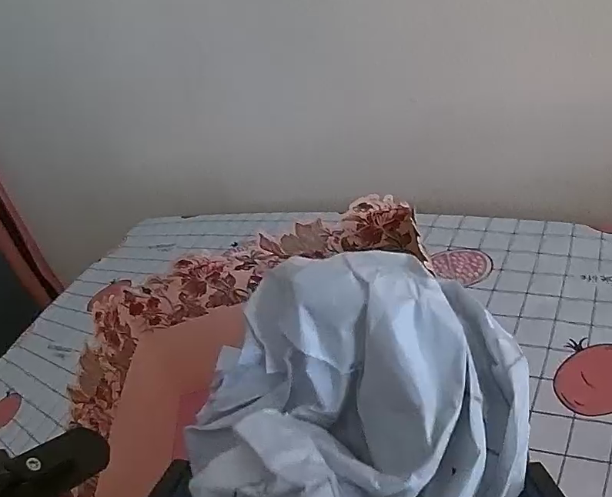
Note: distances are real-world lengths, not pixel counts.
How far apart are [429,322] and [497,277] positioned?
1.095ft

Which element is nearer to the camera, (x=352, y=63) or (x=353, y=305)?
(x=353, y=305)

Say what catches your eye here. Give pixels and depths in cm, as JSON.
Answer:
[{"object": "box", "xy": [175, 295], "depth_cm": 34.5}]

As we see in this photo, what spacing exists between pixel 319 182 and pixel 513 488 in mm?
593

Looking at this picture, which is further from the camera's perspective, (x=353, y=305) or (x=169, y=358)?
(x=169, y=358)

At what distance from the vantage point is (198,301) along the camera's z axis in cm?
34.8

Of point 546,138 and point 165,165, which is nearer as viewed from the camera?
point 546,138

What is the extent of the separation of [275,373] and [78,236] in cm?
126.9

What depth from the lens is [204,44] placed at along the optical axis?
0.622 metres

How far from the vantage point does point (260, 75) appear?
1.998 ft

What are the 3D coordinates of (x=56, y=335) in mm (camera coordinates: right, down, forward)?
(-353, 107, 594)

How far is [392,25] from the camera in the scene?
0.478 m

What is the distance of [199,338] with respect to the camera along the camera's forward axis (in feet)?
1.193

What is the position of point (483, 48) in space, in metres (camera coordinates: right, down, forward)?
(0.176, -0.216, 0.439)

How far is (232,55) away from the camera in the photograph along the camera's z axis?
2.006 ft

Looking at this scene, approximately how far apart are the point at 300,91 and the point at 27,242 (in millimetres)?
1241

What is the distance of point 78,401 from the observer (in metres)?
0.257

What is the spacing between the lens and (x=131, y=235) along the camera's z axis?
0.798m
